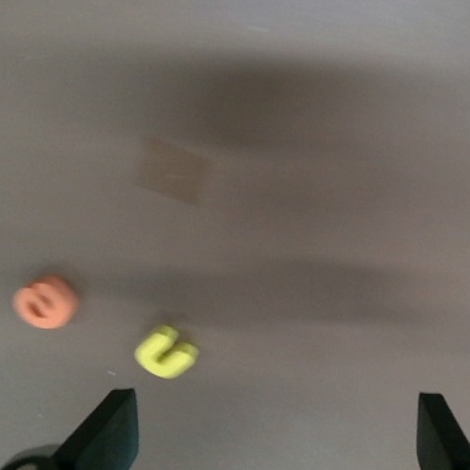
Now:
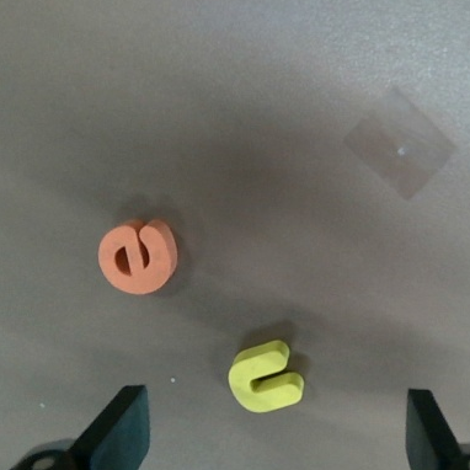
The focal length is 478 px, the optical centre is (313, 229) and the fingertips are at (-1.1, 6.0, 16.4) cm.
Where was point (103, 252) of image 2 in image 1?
[20, 309]
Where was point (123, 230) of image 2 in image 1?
[23, 291]
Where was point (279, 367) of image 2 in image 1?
[169, 344]
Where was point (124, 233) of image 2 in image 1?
[26, 293]
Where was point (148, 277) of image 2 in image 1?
[58, 314]
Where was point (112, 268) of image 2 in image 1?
[32, 317]
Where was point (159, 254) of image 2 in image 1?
[55, 298]
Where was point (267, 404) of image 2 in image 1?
[172, 370]
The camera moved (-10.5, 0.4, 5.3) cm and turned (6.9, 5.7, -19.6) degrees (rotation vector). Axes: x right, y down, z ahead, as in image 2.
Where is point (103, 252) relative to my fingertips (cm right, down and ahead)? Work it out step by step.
In image 1: (20, 309)
Lens distortion: small
With the camera's turn undone = (20, 309) rotated by (-6.9, -5.7, 19.6) degrees = (-76, 254)
Disparity in x = -76 - 103 = -179 px
Pixels from centre = -76 - 313 = -389 px
Depth = (focal length × move right - pixels from centre × move ahead) / disparity = (478 × (-10.5) - (-389) × 5.3) / (-179) = (-5019 - (-2061.7)) / (-179) = -2957.3 / (-179) = 16.5 cm
Right of the camera = (x - centre x) × depth / focal length = (103 - 313) × 16.5 / 478 = -7.2 cm
Down from the camera = (y - centre y) × depth / focal length = (252 - 229) × 16.5 / 478 = 0.8 cm
From the fingertips = (right, down, depth) - fingertips = (-7.2, 0.8, 16.5) - (-1.1, 6.0, 16.4) = (-6.1, -5.2, 0.1) cm
Between the fingers? no
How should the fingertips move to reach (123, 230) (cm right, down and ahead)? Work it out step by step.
In image 1: (23, 291)
Lens distortion: small
With the camera's turn undone = (23, 291) rotated by (-6.9, -5.7, 19.6) degrees = (-64, 237)
Disparity in x = -64 - 123 = -187 px
Pixels from centre = -64 - 313 = -377 px
Depth = (focal length × move right - pixels from centre × move ahead) / disparity = (478 × (-10.5) - (-377) × 5.3) / (-187) = (-5019 - (-1998.1)) / (-187) = -3020.9 / (-187) = 16.2 cm
Right of the camera = (x - centre x) × depth / focal length = (123 - 313) × 16.2 / 478 = -6.4 cm
Down from the camera = (y - centre y) × depth / focal length = (230 - 229) × 16.2 / 478 = 0.0 cm
From the fingertips = (right, down, depth) - fingertips = (-6.4, 0.0, 16.2) - (-1.1, 6.0, 16.4) = (-5.3, -6.0, -0.2) cm
Between the fingers? no
